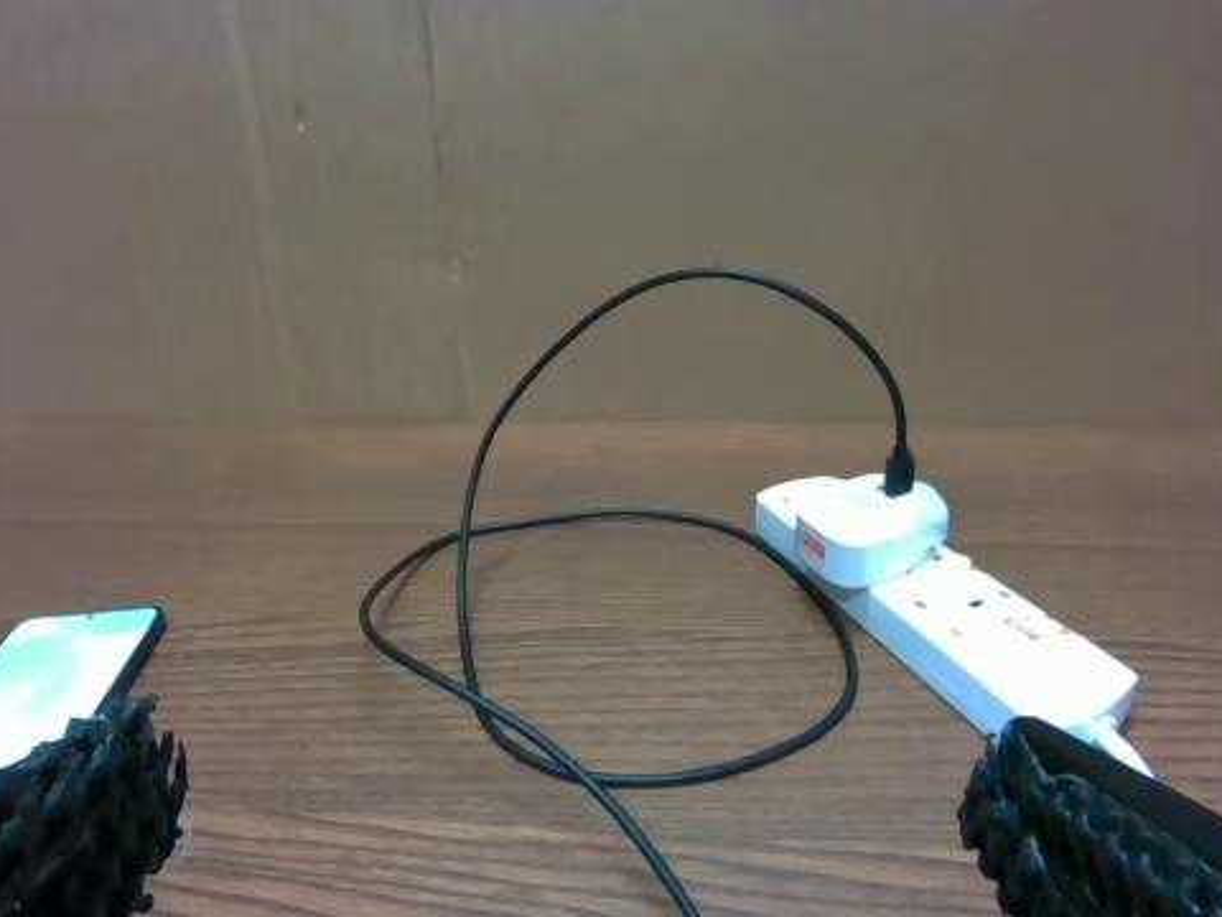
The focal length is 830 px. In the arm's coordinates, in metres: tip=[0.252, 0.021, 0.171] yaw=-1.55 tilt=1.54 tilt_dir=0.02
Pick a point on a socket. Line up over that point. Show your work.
Socket: at (983, 625)
Where the gripper would land: below the image
Offset right in the image ≈ 0.162 m
Offset up in the image ≈ 0.217 m
Image right, in the arm's axes = (cos(yaw), sin(yaw)) = (cos(-1.55), sin(-1.55)) = (0.021, -1.000)
Image up, in the arm's axes = (-sin(yaw), cos(yaw)) = (1.000, 0.021)
Move = offset right · image right + offset up · image up = 0.162 · (0.021, -1.000) + 0.217 · (1.000, 0.021) = (0.220, -0.157) m
Target = tip + move = (0.252, 0.021) + (0.220, -0.157) = (0.472, -0.136) m
Distance to move = √(0.220² + (-0.157)²) = 0.270 m
Lined up already (within 0.02 m)? 0.270 ≥ 0.02, so no
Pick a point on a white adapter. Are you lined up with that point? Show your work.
White adapter: at (856, 531)
Where the gripper would land: below the image
Offset right in the image ≈ 0.114 m
Offset up in the image ≈ 0.255 m
Image right, in the arm's axes = (cos(yaw), sin(yaw)) = (cos(-1.55), sin(-1.55)) = (0.021, -1.000)
Image up, in the arm's axes = (-sin(yaw), cos(yaw)) = (1.000, 0.021)
Move = offset right · image right + offset up · image up = 0.114 · (0.021, -1.000) + 0.255 · (1.000, 0.021) = (0.257, -0.109) m
Target = tip + move = (0.252, 0.021) + (0.257, -0.109) = (0.509, -0.088) m
Distance to move = √(0.257² + (-0.109)²) = 0.279 m
Lined up (within 0.02 m)? 0.279 ≥ 0.02, so no
